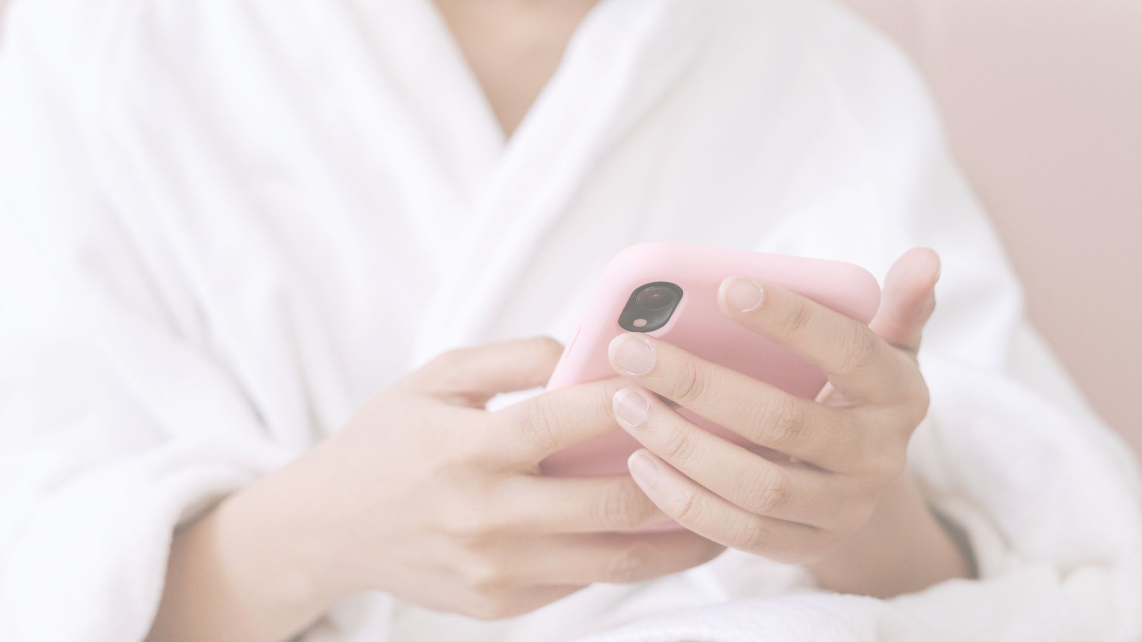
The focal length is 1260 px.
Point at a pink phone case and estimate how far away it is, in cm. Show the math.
Pixel: (699, 329)
Edge pixels: (548, 389), (861, 267)
Size in the image = sqrt((861 - 548)^2 + (389 - 267)^2) = 336 px
Real size ≈ 8.3 cm
Distance from the camera = focal length * real size / size in the image = 1260 * 8.3 / 336 = 31.1 cm
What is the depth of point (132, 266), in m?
0.464
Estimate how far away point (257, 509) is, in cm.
40.1
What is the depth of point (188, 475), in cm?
41.3
